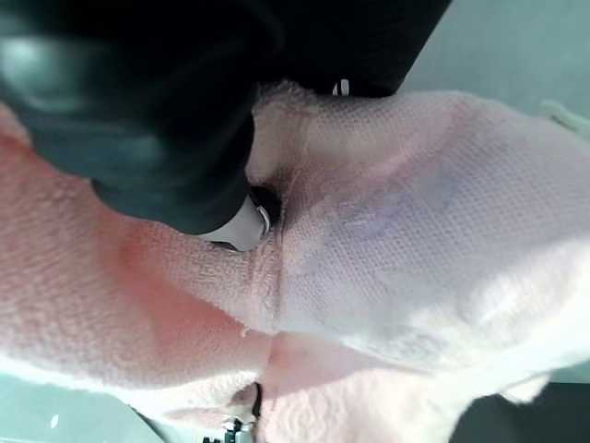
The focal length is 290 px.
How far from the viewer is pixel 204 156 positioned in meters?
0.080

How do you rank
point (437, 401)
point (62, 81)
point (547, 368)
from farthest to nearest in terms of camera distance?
point (437, 401) > point (547, 368) > point (62, 81)

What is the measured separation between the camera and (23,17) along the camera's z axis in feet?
0.156

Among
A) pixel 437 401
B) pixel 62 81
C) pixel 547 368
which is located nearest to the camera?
pixel 62 81

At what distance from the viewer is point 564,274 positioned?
10.1 cm

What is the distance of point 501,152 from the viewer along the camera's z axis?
10.3 cm

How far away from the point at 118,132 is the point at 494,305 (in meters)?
0.131

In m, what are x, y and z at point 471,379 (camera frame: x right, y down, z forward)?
(0.095, 0.072, 0.145)

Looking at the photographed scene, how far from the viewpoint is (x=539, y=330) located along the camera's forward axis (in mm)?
108

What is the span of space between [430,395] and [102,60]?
21.6cm

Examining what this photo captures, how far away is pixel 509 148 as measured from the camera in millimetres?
103

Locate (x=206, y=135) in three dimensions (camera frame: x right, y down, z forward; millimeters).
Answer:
(-20, -26, 77)

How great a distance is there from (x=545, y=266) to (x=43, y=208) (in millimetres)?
177

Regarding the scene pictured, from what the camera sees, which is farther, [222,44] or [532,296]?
[532,296]

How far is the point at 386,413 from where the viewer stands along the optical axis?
0.184 m

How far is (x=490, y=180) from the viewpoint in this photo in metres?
0.103

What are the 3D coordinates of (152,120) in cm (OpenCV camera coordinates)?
(-2.9, -2.6, 6.6)

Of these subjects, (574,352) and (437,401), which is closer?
(574,352)

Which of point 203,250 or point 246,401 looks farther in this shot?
point 246,401

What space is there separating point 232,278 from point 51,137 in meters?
0.068

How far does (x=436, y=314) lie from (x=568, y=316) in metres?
0.046

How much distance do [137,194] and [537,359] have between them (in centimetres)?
16.5

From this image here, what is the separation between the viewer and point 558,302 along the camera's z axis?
0.103 meters
